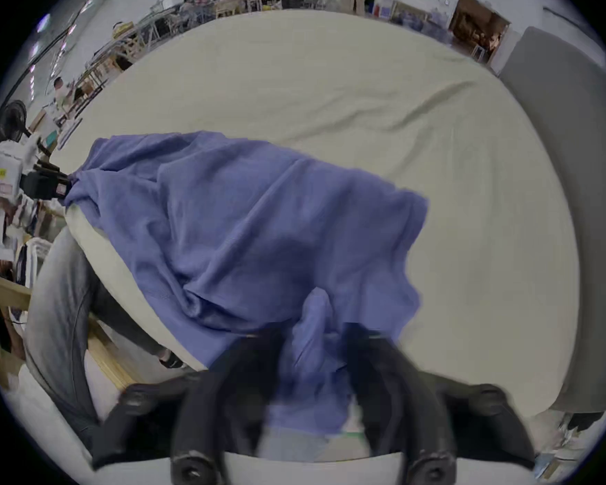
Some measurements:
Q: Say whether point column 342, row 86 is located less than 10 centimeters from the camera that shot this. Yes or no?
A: No.
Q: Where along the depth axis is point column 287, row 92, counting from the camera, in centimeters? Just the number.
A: 19.4
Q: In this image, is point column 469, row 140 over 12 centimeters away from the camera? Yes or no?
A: Yes.
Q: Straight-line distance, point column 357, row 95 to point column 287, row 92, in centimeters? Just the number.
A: 8.8
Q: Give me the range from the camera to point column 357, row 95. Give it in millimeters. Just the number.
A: 196
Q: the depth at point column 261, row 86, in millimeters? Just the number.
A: 200
